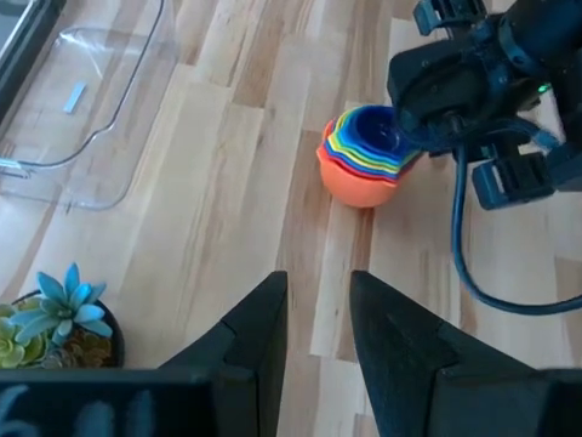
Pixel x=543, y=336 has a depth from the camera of 357 millimetres.
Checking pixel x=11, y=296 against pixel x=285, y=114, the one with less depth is pixel x=11, y=296.
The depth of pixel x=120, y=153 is 410 millimetres.
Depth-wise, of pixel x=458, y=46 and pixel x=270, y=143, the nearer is pixel x=458, y=46.
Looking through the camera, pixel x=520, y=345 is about 353 millimetres away.
